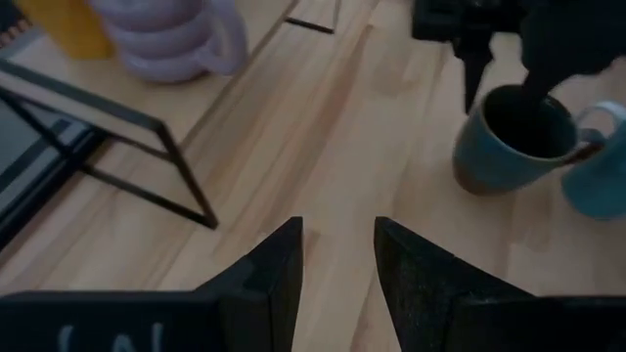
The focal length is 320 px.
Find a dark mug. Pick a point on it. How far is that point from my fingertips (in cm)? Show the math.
Where the fingertips would meet: at (344, 234), depth: about 11.0 cm
Dark mug: at (531, 133), depth: about 36.1 cm
Forward = object depth - fingertip depth = 36.1 - 11.0 = 25.1 cm
Right of the fingertips: about 23.9 cm
Down from the fingertips: about -7.2 cm
Straight-line distance = sqrt(forward^2 + right^2 + down^2) = sqrt(25.1^2 + 23.9^2 + (-7.2)^2) = 35.4 cm
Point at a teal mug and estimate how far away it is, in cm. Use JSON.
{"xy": [594, 181], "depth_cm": 36.2}
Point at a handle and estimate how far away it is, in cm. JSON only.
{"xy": [222, 64], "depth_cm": 25.3}
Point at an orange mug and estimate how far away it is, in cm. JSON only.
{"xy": [66, 18], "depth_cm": 25.2}
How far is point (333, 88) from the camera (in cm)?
48.4
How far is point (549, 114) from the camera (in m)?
0.339
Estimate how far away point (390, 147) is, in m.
0.435
